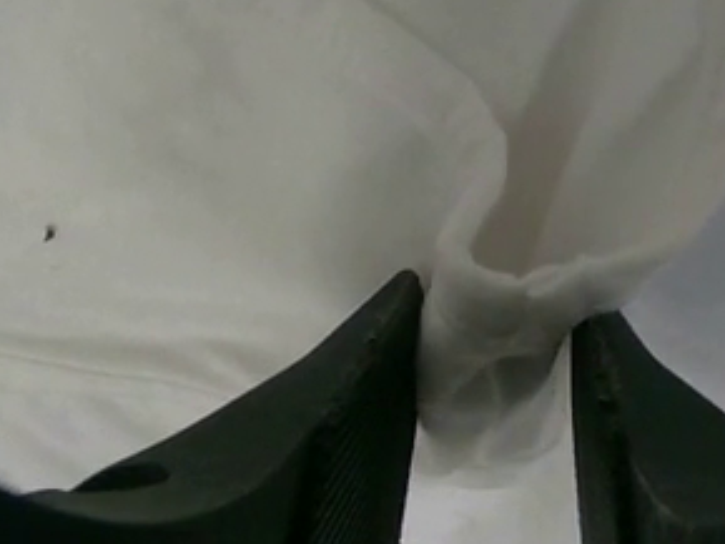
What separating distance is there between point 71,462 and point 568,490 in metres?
0.091

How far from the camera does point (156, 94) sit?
14.6 cm

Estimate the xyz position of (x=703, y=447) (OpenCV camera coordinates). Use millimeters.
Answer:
(29, 15, 81)

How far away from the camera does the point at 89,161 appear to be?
0.510 feet

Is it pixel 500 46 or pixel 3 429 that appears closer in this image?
pixel 500 46

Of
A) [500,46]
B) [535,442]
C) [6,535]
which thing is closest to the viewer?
[6,535]

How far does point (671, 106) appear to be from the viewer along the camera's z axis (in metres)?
0.129

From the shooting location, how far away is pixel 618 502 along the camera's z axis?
0.219 ft

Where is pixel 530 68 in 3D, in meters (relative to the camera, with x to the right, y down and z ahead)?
(0.023, -0.028, 0.131)

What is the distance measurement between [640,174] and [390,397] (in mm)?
48

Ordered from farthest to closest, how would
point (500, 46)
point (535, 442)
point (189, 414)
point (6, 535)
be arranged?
point (189, 414), point (535, 442), point (500, 46), point (6, 535)

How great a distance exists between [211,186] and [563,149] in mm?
54

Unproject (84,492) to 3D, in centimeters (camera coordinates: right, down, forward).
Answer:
(-2.0, 1.6, 7.7)

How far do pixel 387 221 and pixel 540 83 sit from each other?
0.109 ft

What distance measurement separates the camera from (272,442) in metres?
0.089

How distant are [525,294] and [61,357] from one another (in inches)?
3.41

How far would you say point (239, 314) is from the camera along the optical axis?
0.167 metres

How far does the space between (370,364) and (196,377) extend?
0.075m

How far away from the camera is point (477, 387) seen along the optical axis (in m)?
0.145

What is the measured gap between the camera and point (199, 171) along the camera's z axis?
0.153 m

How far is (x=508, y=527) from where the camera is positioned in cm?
18.5

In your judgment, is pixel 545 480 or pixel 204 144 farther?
pixel 545 480
